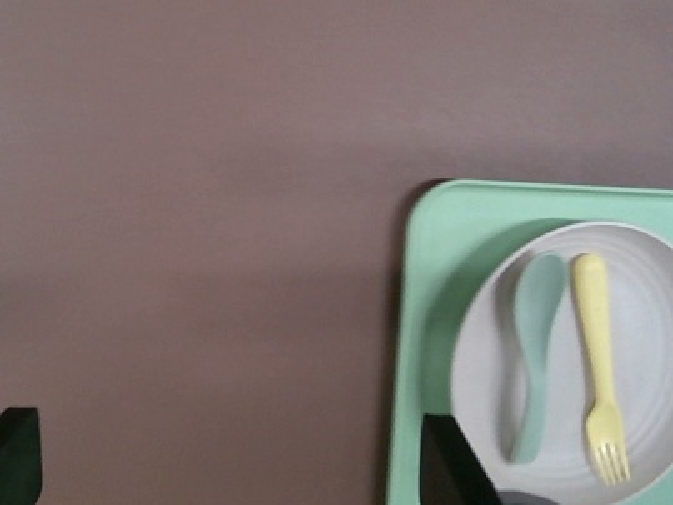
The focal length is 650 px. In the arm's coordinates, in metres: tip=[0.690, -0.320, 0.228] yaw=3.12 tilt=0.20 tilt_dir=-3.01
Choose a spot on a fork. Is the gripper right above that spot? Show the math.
Fork: pixel (605, 430)
Going straight down, the gripper lands at: (179, 290)
Offset right in the image ≈ 0.279 m
Offset up in the image ≈ -0.108 m
Image right, in the arm's axes = (cos(yaw), sin(yaw)) = (cos(3.12), sin(3.12)) = (-1.000, 0.022)
Image up, in the arm's axes = (-sin(yaw), cos(yaw)) = (-0.022, -1.000)
Move = offset right · image right + offset up · image up = 0.279 · (-1.000, 0.022) + (-0.108) · (-0.022, -1.000) = (-0.277, 0.114) m
Goal = tip + move = (0.690, -0.320) + (-0.277, 0.114) = (0.413, -0.206) m
Distance to move = √((-0.277)² + 0.114²) = 0.300 m
Lined up (within 0.02 m)? 0.300 ≥ 0.02, so no
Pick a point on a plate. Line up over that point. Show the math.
Plate: pixel (663, 327)
Going straight down, the gripper lands at: (179, 290)
Offset right in the image ≈ 0.325 m
Offset up in the image ≈ -0.041 m
Image right, in the arm's axes = (cos(yaw), sin(yaw)) = (cos(3.12), sin(3.12)) = (-1.000, 0.022)
Image up, in the arm's axes = (-sin(yaw), cos(yaw)) = (-0.022, -1.000)
Move = offset right · image right + offset up · image up = 0.325 · (-1.000, 0.022) + (-0.041) · (-0.022, -1.000) = (-0.324, 0.048) m
Goal = tip + move = (0.690, -0.320) + (-0.324, 0.048) = (0.366, -0.272) m
Distance to move = √((-0.324)² + 0.048²) = 0.328 m
Lined up before moving (within 0.02 m)? 0.328 ≥ 0.02, so no
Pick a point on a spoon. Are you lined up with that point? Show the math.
Spoon: pixel (542, 280)
Going straight down, the gripper lands at: (179, 290)
Offset right in the image ≈ 0.228 m
Offset up in the image ≈ -0.003 m
Image right, in the arm's axes = (cos(yaw), sin(yaw)) = (cos(3.12), sin(3.12)) = (-1.000, 0.022)
Image up, in the arm's axes = (-sin(yaw), cos(yaw)) = (-0.022, -1.000)
Move = offset right · image right + offset up · image up = 0.228 · (-1.000, 0.022) + (-0.003) · (-0.022, -1.000) = (-0.228, 0.008) m
Goal = tip + move = (0.690, -0.320) + (-0.228, 0.008) = (0.462, -0.312) m
Distance to move = √((-0.228)² + 0.008²) = 0.228 m
Lined up (within 0.02 m)? 0.228 ≥ 0.02, so no
